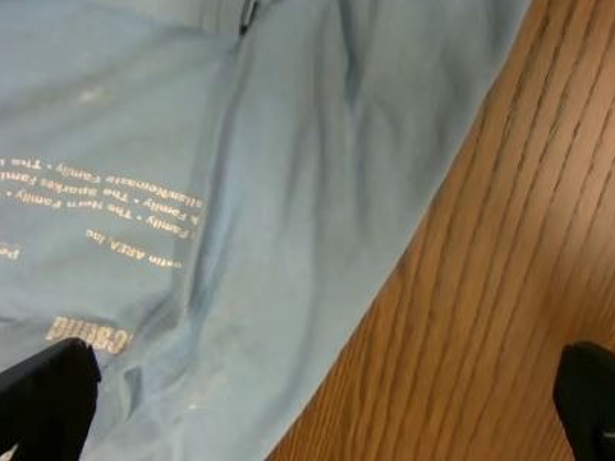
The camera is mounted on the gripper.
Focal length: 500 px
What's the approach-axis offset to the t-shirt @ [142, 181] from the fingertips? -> 14.3 cm or so.
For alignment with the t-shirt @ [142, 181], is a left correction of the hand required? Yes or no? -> Yes
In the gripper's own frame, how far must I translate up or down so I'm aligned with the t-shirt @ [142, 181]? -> Go 2.6 cm down.
